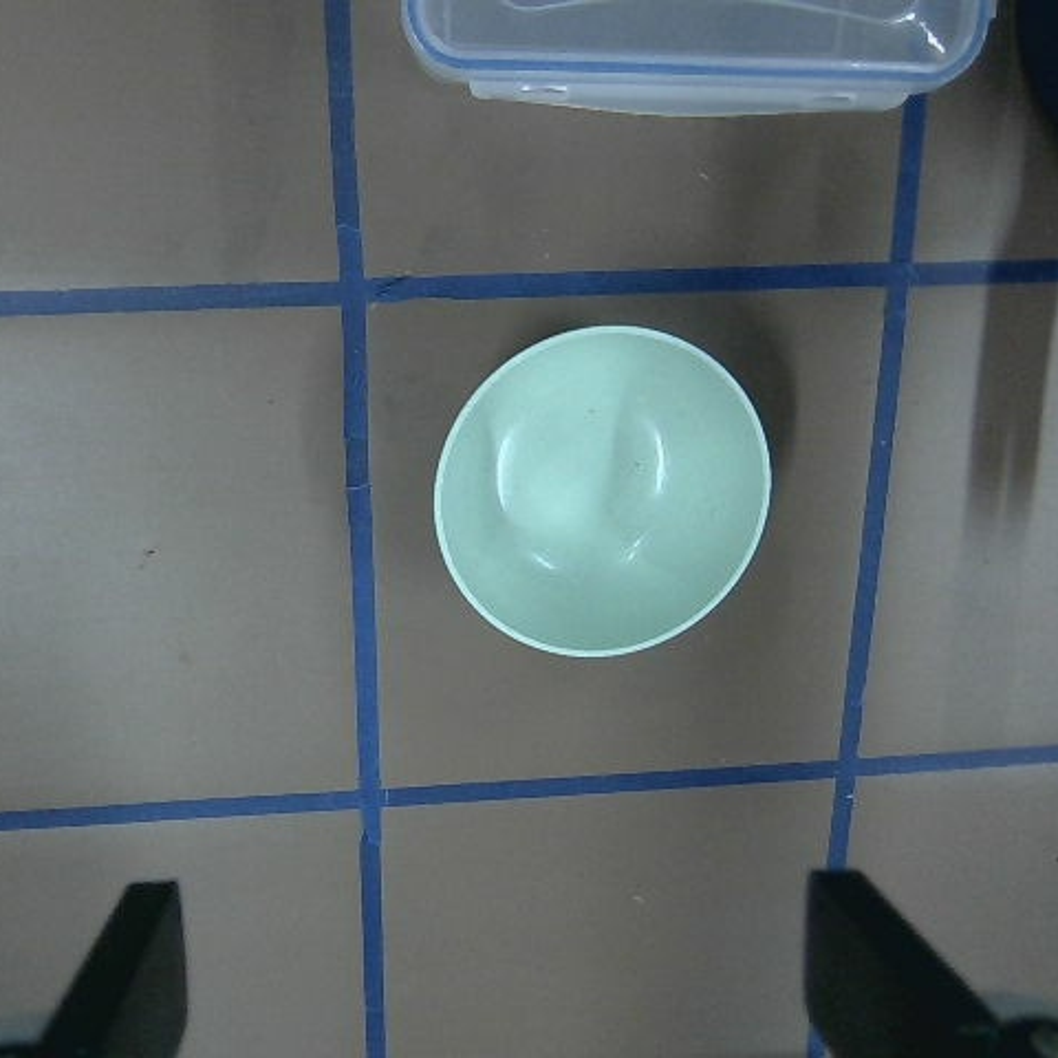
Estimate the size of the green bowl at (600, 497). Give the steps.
Physical span ≈ 13.4 cm
Edges: (435, 491), (768, 491)
Span in pixels = 768 - 435 = 333 px
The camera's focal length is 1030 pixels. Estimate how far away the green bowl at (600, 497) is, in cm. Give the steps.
Distance = focal length × physical span / span in pixels = 1030 × 13.4 / 333 = 41.4 cm
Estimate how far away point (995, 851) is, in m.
0.534
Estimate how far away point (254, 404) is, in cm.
44.0
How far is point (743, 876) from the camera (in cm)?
52.6
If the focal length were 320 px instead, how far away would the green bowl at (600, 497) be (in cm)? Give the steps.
Distance = focal length × physical span / span in pixels = 320 × 13.4 / 333 = 12.9 cm
